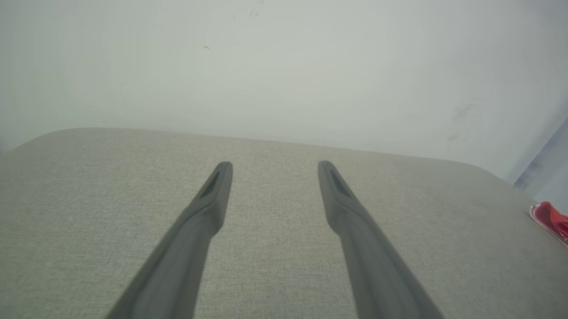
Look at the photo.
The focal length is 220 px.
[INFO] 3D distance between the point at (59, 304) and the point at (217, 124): 500 mm
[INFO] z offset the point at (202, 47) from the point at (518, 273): 257 mm
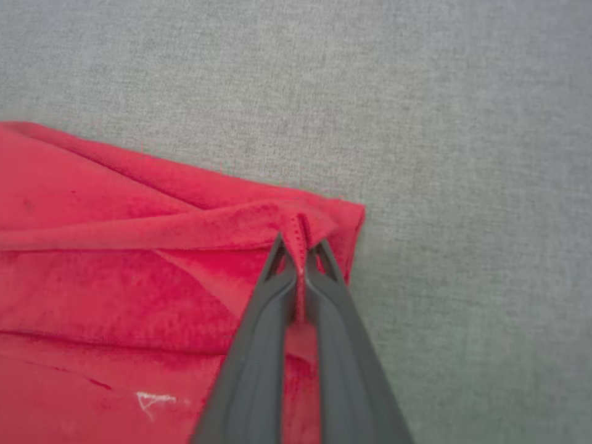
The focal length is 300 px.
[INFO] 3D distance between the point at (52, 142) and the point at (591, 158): 272 mm
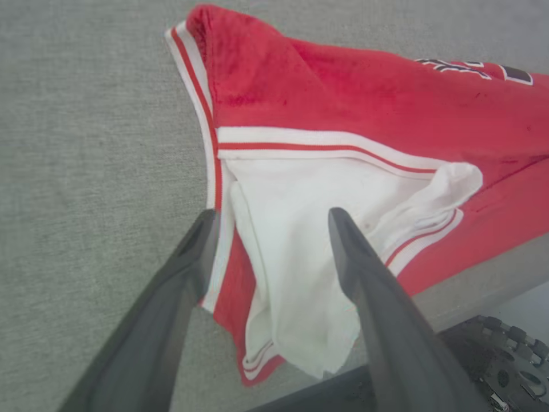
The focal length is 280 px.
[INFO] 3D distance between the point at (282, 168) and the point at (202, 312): 91 mm
